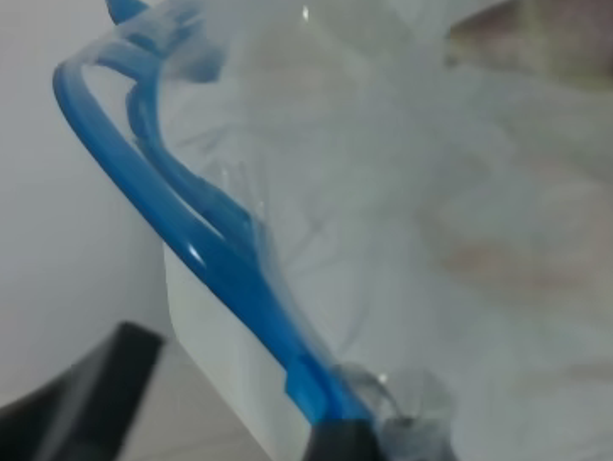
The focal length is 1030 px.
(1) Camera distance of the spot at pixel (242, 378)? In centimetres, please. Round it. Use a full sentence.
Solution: The camera is separated from the spot at pixel (242, 378) by 74 cm.
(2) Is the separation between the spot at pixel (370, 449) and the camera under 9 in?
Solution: Yes
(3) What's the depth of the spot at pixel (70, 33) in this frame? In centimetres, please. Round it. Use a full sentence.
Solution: The depth of the spot at pixel (70, 33) is 83 cm.
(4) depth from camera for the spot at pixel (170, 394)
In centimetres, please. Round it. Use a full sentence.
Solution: The range from the camera to the spot at pixel (170, 394) is 148 cm.
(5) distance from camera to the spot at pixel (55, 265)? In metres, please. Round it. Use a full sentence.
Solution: From the viewpoint of this photo, the spot at pixel (55, 265) is 0.91 m away.
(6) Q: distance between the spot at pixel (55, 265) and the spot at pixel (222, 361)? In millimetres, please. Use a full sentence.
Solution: The vector from the spot at pixel (55, 265) to the spot at pixel (222, 361) has a length of 212 mm.
